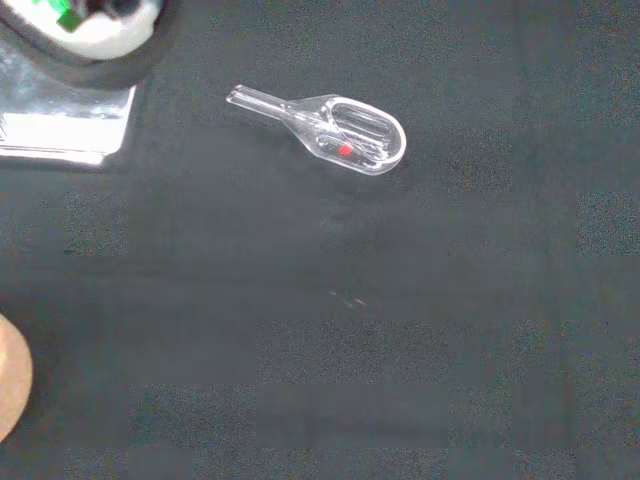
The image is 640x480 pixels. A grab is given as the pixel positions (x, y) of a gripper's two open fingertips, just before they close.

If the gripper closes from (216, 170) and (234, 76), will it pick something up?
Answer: No

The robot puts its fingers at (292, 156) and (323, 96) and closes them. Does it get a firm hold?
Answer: Yes

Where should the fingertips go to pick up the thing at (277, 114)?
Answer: [[293, 165], [342, 93]]

